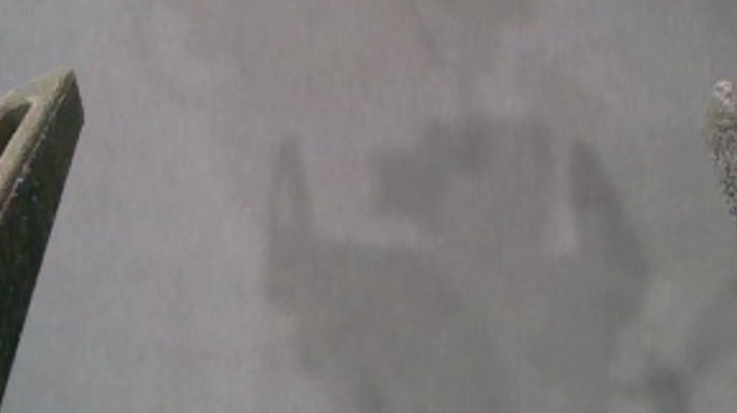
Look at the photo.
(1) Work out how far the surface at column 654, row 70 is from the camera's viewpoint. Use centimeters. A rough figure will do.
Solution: about 28 centimeters
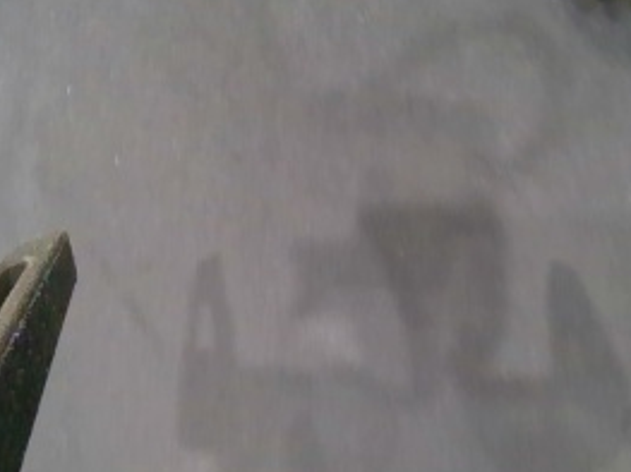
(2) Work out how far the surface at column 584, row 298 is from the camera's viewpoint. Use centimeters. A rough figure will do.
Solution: about 22 centimeters
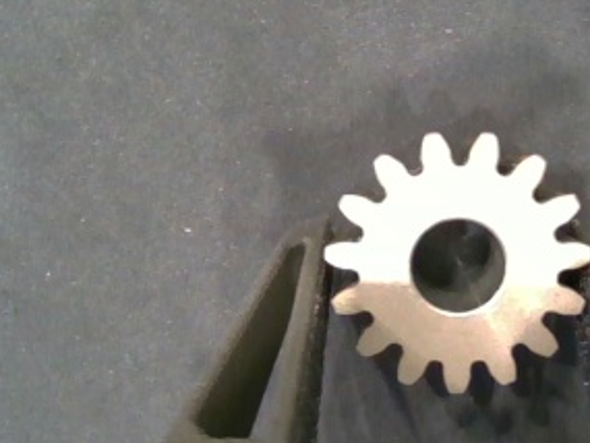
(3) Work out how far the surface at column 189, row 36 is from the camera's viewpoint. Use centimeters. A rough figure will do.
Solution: about 13 centimeters
